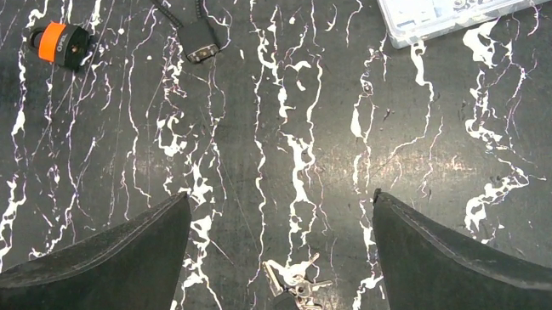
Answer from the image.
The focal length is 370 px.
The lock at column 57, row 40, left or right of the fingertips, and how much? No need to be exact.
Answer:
Left 23 centimeters.
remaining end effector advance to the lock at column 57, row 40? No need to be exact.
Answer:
Around 26 centimeters.
